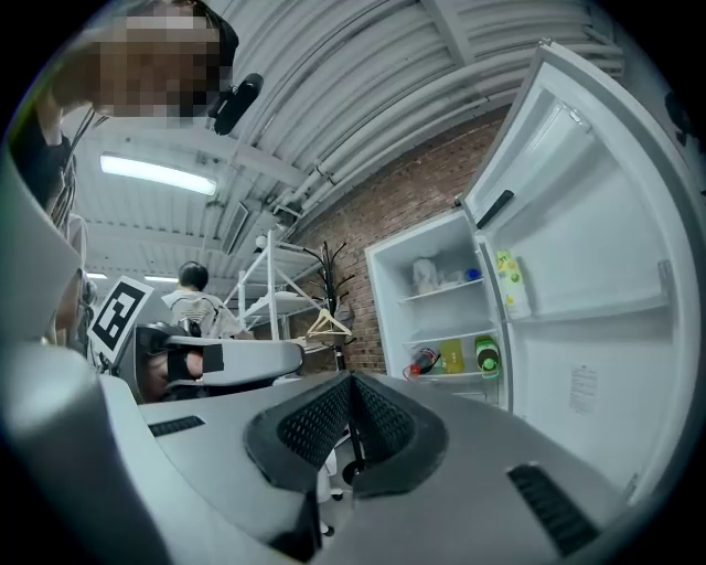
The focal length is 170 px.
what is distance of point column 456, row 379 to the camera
About 64.1 cm.
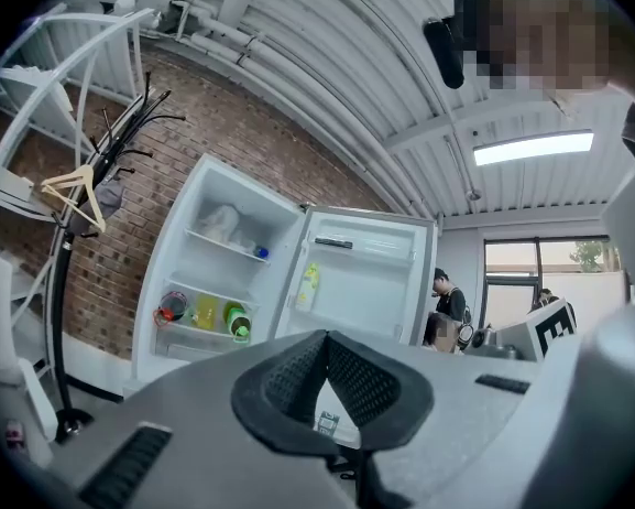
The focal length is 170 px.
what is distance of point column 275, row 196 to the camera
About 65.7 cm.
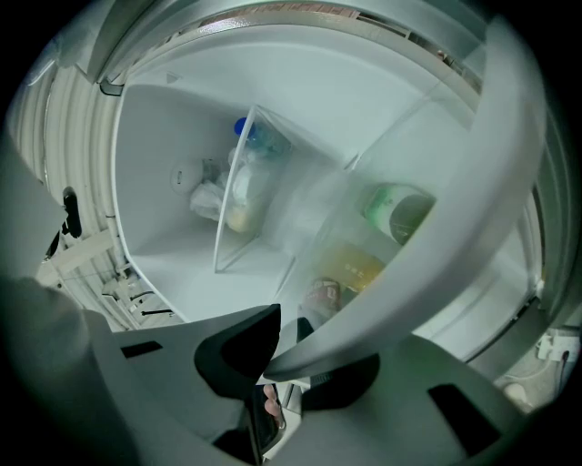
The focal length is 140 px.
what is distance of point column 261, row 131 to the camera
About 25.8 cm.
